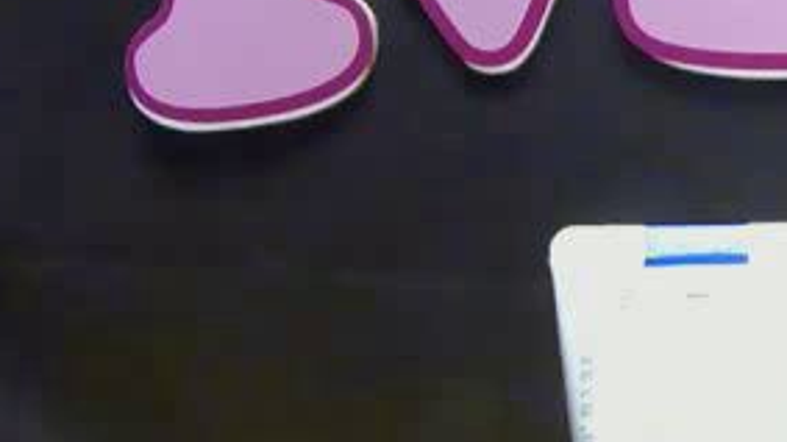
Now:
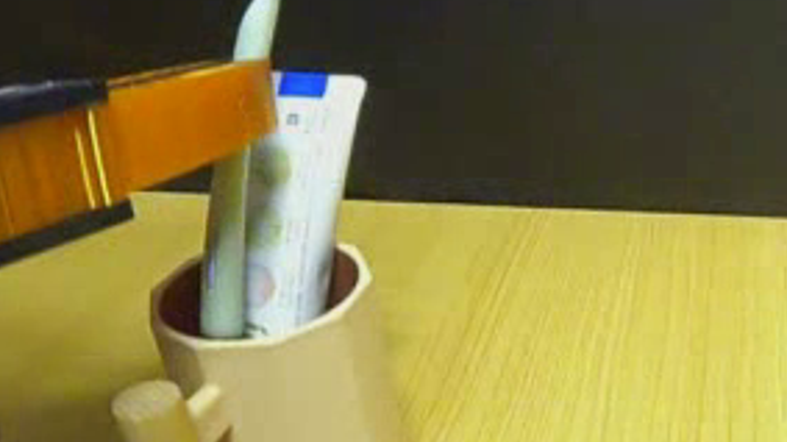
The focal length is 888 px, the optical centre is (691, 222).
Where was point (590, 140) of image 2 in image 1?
out of view
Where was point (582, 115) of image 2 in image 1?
out of view
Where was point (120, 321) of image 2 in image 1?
out of view
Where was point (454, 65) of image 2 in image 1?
out of view
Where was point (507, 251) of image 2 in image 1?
out of view
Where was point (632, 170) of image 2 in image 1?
out of view
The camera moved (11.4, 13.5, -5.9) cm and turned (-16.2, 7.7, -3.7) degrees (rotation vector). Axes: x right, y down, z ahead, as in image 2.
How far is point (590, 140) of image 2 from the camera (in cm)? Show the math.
Same point in image 1: out of view, so can't triangulate
Estimated depth ≈ 52.0 cm
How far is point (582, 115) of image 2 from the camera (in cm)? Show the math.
Same point in image 1: out of view, so can't triangulate
Estimated depth ≈ 51.0 cm
